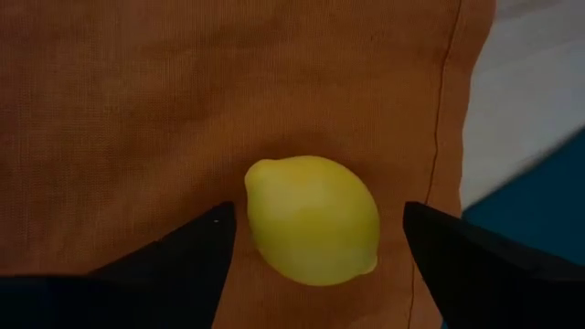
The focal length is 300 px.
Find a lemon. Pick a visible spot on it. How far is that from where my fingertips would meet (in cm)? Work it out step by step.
Where the fingertips would meet: pixel (321, 219), depth ≈ 11.0 cm
Lemon: pixel (312, 219), depth ≈ 9.2 cm
Forward = object depth - fingertip depth = 9.2 - 11.0 = -1.8 cm
Right of the fingertips ≈ -0.5 cm
Down from the fingertips ≈ -0.3 cm
Straight-line distance = √(forward² + right² + down²) = √((-1.8)² + (-0.5)² + (-0.3)²) = 1.9 cm
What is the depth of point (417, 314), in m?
0.147
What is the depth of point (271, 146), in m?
0.116
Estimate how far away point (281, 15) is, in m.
0.110
